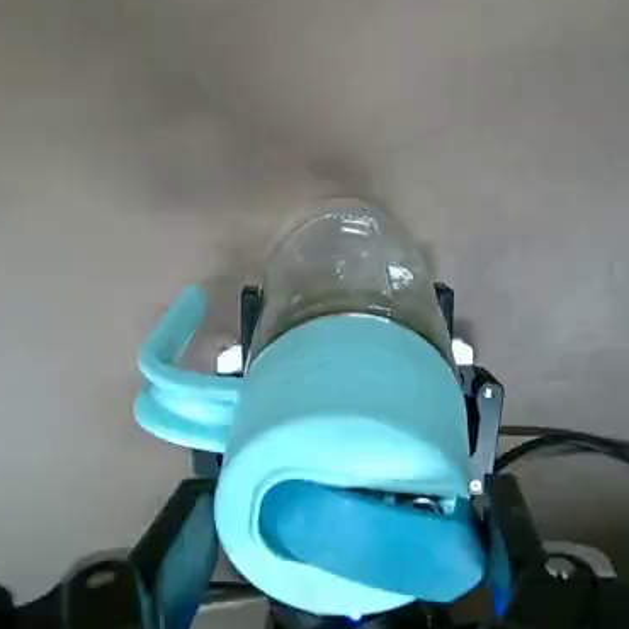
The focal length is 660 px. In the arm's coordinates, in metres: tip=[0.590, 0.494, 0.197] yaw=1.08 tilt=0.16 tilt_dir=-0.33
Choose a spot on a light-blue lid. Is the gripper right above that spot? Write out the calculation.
Light-blue lid: pixel (342, 434)
Where the gripper would land: (352, 495)
Gap right in the picture ~ -0.002 m
Gap up in the picture ~ 0.024 m
Picture right, in the arm's axes = (cos(yaw), sin(yaw)) = (cos(1.08), sin(1.08)) = (0.471, 0.882)
Picture up, in the arm's axes = (-sin(yaw), cos(yaw)) = (-0.882, 0.471)
Move = gap right * picture right + gap up * picture up = -0.002 * (0.471, 0.882) + 0.024 * (-0.882, 0.471) = (-0.022, 0.010) m
Target = tip + move = (0.590, 0.494) + (-0.022, 0.010) = (0.568, 0.504) m
Length of the move = sqrt((-0.022)**2 + 0.010**2) = 0.024 m
Lined up (within 0.02 m)? 0.024 >= 0.02, so no
